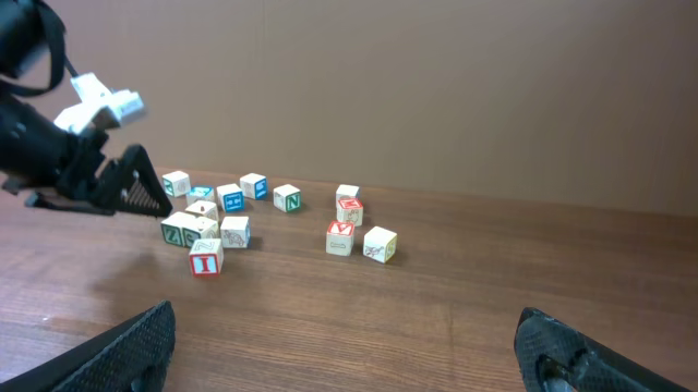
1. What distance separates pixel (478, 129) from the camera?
22.1 in
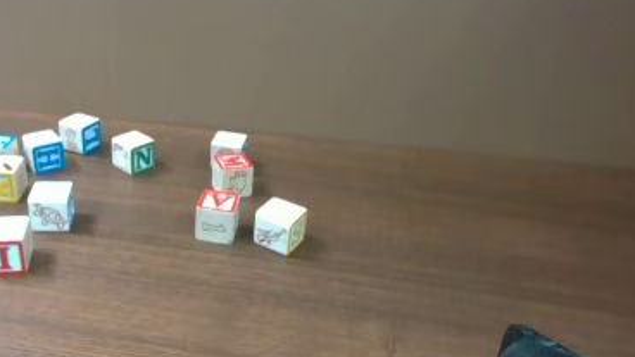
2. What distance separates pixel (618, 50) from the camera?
23.2 in
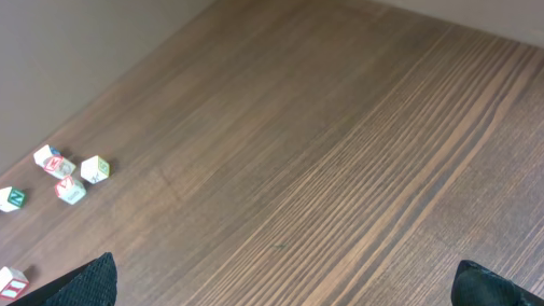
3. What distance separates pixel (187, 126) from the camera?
23.6 in
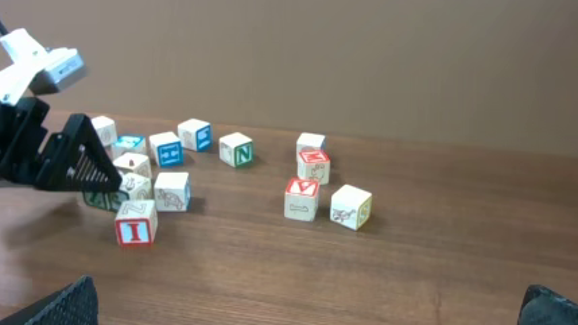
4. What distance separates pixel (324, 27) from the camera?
22.0 in
